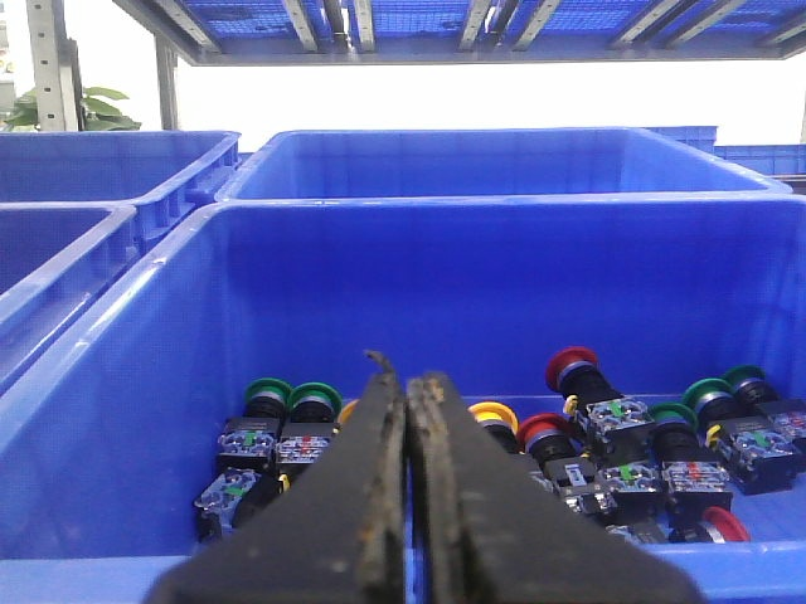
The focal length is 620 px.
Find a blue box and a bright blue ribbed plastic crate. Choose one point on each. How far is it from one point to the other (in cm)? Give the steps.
Blue box: pixel (597, 162), depth ≈ 73.4 cm
Bright blue ribbed plastic crate: pixel (684, 288), depth ≈ 45.0 cm
Difference in the image plane ≈ 14.5 cm
Depth difference = 73.4 - 45.0 = 28.4 cm
Straight-line distance = √(difference in the image plane² + depth difference²) = √(14.5² + 28.4²) = 31.9 cm
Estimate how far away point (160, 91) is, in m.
1.778
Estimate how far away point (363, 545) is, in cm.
6.0
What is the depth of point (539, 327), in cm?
45.7
